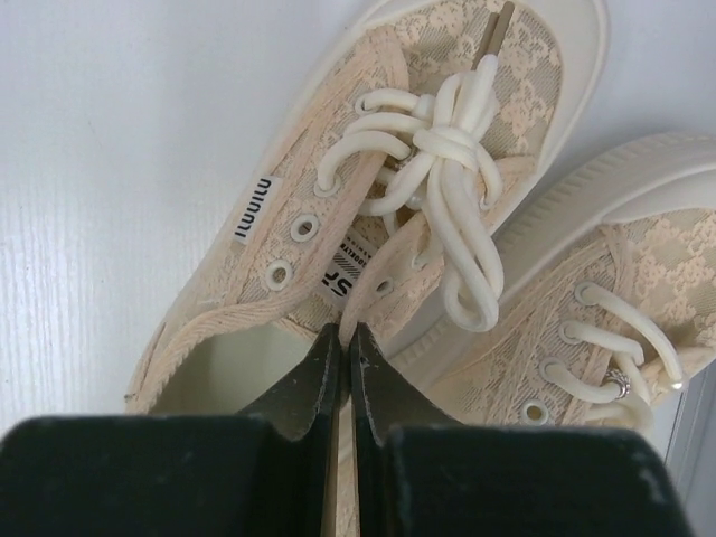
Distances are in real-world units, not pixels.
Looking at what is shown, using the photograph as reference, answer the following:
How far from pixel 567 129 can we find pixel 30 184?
0.743 feet

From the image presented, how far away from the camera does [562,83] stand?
15.4cm

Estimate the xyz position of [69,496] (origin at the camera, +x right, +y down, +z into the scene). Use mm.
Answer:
(-20, 15, 30)

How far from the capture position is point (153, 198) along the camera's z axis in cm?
19.9

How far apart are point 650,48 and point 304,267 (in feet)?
0.64

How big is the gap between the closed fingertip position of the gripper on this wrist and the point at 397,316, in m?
0.02

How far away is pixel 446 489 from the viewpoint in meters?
0.03

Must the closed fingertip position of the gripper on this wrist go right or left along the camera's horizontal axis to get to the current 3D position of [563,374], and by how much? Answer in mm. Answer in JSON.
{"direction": "right", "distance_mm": 71}

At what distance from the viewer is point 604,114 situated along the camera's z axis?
0.20 m

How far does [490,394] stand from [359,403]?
3.18 inches

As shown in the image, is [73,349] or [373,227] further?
[73,349]

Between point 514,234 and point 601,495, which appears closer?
point 601,495

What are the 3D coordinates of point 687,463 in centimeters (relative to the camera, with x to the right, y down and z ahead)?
(18.9, 11.0, 24.8)

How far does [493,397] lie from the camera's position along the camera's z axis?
14.7 centimetres

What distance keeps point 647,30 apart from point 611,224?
10.3 cm

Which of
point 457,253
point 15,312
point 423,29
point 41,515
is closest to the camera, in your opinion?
point 41,515

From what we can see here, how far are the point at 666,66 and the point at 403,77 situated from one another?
0.472 feet

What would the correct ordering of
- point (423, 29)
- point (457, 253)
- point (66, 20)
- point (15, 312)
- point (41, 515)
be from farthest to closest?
point (15, 312), point (66, 20), point (423, 29), point (457, 253), point (41, 515)

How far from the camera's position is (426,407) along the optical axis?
79mm

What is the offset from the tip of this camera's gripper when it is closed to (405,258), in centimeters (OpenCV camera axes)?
(1.9, -2.4, -0.5)

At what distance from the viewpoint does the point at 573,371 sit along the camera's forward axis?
14.4 centimetres

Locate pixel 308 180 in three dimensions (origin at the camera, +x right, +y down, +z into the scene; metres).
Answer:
(-0.015, -0.028, 0.134)

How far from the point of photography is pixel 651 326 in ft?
0.48

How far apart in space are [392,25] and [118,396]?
0.686ft

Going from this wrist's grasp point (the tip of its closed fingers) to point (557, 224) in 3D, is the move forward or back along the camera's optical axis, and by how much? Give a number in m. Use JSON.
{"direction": "forward", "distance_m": 0.025}

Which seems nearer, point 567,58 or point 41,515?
point 41,515

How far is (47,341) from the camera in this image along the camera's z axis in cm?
21.0
